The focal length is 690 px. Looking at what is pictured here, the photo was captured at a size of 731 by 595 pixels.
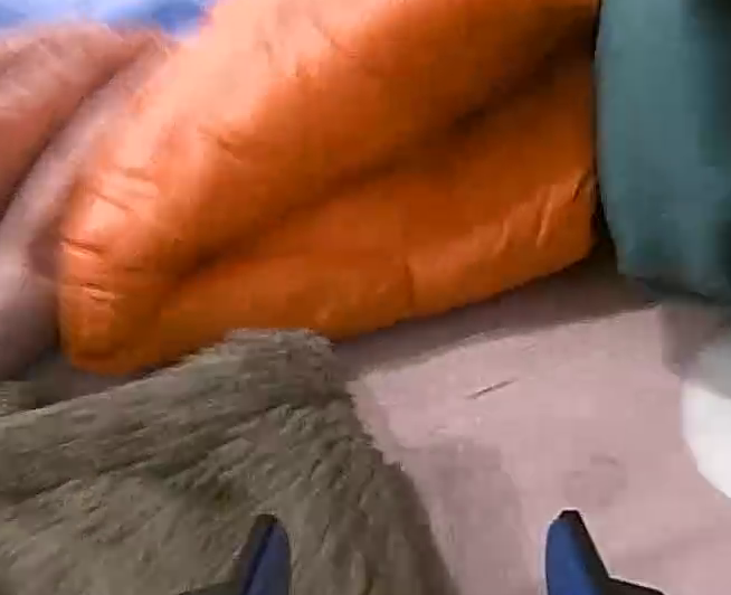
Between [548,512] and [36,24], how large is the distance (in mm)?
958

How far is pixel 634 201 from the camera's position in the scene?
0.541 feet

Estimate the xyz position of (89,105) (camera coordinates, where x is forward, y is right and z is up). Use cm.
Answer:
(33.7, -14.6, 10.3)

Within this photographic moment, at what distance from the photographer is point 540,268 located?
0.195 m

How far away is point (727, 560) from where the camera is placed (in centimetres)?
13.3

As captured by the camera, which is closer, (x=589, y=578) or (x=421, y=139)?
(x=589, y=578)

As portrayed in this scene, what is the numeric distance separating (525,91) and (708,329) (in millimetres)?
89

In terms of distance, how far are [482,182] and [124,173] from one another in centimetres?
12.0

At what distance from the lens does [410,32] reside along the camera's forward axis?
175mm

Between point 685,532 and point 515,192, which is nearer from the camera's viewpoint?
point 685,532

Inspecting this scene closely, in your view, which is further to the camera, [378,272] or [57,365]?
[57,365]

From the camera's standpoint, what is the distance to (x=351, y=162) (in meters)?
0.200

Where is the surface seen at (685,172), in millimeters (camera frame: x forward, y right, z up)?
(145, 73, 30)

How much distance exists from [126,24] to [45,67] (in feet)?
1.901

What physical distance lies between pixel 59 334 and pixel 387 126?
0.537 feet

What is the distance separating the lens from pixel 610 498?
0.517 ft

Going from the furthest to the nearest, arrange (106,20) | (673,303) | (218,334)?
(106,20) → (218,334) → (673,303)

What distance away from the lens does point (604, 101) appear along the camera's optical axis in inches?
6.75

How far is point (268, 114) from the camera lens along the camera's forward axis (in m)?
0.191

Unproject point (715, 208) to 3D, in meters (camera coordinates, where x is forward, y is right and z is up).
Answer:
(0.138, 0.076, 0.021)

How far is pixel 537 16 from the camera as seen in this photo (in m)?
0.172

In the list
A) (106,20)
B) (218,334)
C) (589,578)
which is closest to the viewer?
(589,578)

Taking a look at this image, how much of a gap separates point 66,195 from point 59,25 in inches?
7.47
